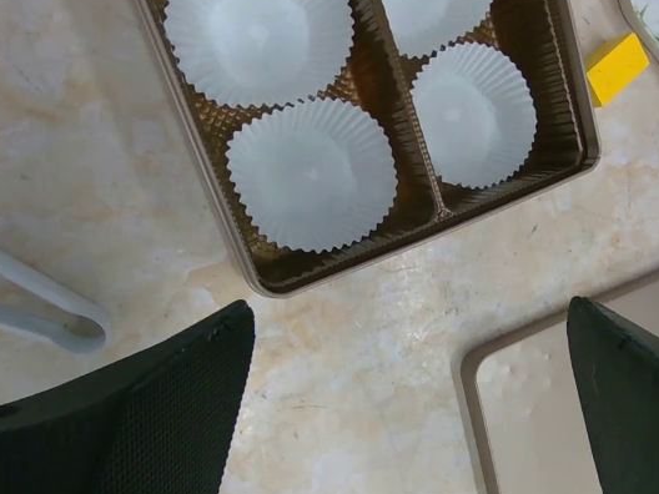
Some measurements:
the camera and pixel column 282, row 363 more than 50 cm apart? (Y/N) N
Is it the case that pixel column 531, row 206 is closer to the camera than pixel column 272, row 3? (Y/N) N
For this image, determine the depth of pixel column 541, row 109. 29.7 cm
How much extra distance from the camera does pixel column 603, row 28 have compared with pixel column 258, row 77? 6.2 cm
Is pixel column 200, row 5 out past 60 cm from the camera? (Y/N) N
